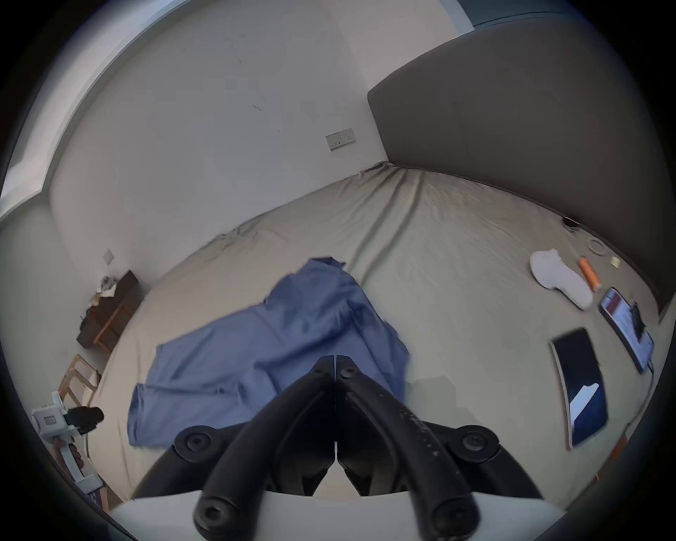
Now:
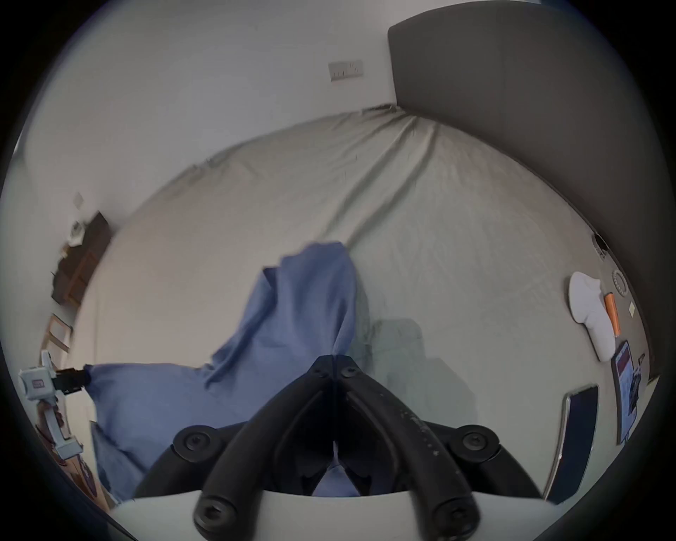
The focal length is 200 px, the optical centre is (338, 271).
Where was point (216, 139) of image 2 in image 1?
[240, 210]
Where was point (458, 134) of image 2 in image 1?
[440, 177]
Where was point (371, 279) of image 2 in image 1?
[381, 296]
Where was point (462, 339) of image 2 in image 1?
[448, 319]
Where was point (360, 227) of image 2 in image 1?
[370, 265]
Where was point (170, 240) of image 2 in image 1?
[216, 293]
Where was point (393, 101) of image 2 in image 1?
[385, 159]
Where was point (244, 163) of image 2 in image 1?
[270, 231]
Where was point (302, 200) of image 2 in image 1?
[326, 254]
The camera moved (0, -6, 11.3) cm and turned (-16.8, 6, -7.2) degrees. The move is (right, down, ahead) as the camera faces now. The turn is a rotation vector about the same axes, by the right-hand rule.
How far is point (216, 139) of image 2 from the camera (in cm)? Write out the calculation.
Match in image 1: (240, 210)
Lens distortion: too large to triangulate
Depth by eye ≈ 81.3 cm
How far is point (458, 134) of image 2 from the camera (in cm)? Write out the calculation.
Match in image 1: (440, 177)
Lens distortion: too large to triangulate
Depth by eye ≈ 47.8 cm
